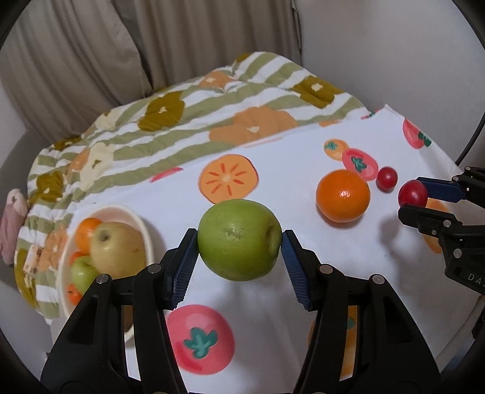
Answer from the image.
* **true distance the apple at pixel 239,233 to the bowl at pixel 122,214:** 19.8 cm.
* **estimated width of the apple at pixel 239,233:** 4.9 cm.
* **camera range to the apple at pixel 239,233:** 9.5 cm.
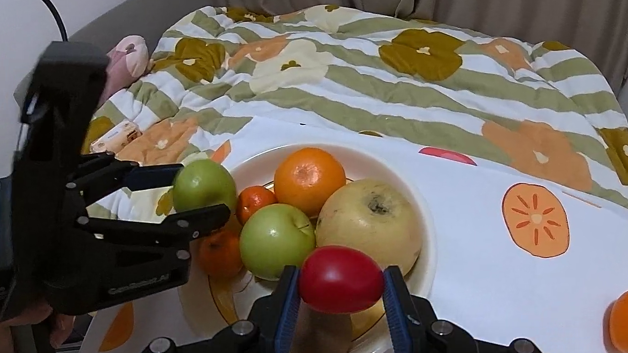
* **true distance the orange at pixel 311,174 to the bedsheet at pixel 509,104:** 61.0 cm.
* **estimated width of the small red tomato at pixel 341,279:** 3.4 cm.
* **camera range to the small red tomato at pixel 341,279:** 10.4 cm.
